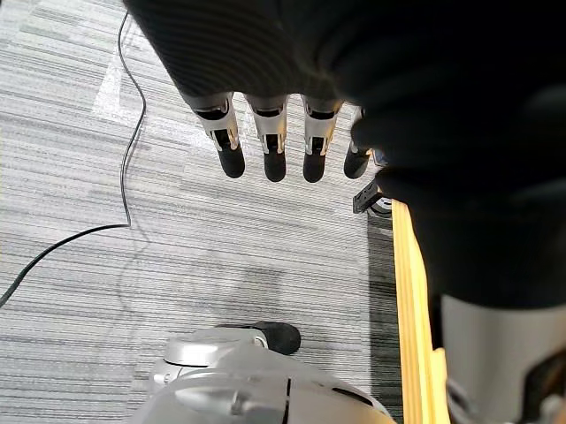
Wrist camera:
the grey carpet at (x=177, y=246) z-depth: 22.3 inches
